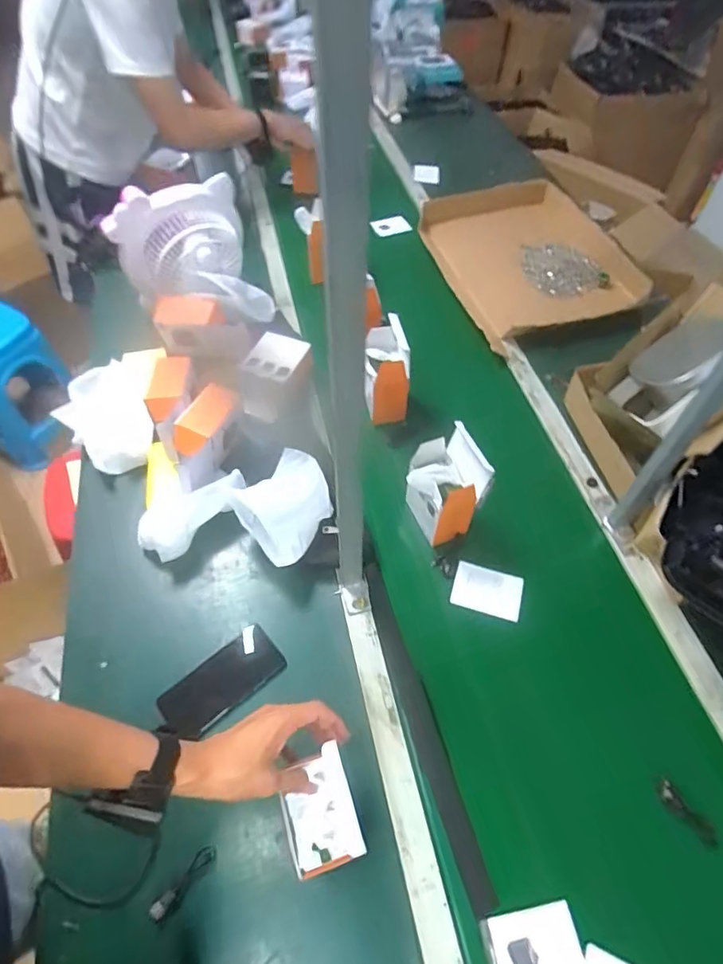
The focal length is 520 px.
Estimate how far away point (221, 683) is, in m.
0.692
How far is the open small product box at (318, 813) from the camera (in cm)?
51.6
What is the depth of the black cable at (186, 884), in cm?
57.5
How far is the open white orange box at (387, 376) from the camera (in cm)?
92.7
